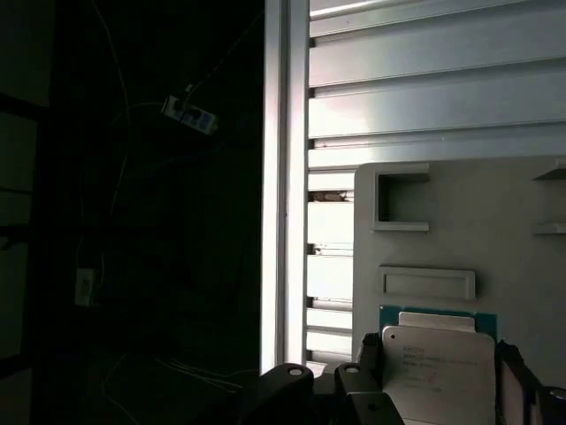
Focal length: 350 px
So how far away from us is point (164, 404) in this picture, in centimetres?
121.6 centimetres
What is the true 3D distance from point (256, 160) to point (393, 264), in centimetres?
95.3 centimetres
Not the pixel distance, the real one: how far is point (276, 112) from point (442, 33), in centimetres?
11.0 centimetres
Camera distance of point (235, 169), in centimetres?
113.2 centimetres
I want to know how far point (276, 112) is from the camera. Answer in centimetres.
22.8 centimetres
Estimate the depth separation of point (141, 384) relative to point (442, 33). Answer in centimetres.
104.3 centimetres
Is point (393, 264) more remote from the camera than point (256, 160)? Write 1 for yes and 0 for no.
0
